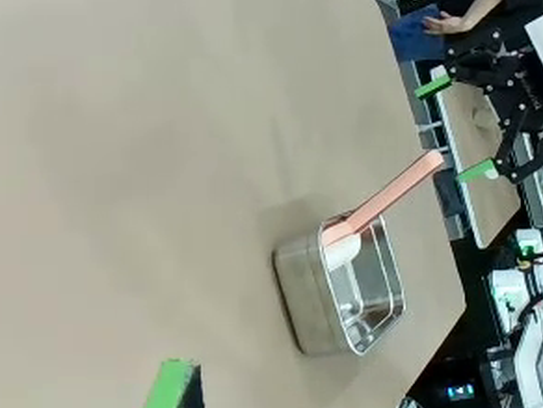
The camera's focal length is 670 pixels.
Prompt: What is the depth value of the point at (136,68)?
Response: Roughly 0.508 m

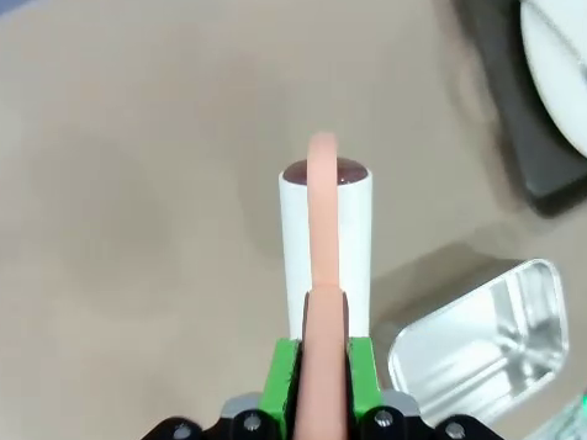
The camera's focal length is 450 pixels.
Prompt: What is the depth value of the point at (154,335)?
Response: Roughly 0.334 m

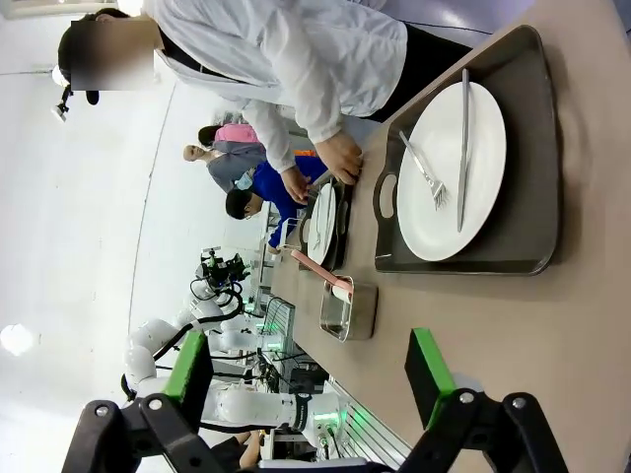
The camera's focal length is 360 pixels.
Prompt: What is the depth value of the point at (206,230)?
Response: Roughly 4.321 m

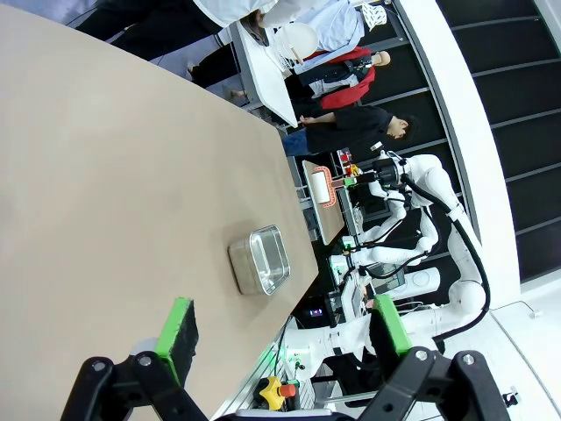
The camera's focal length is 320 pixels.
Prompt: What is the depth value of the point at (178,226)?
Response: Roughly 0.479 m

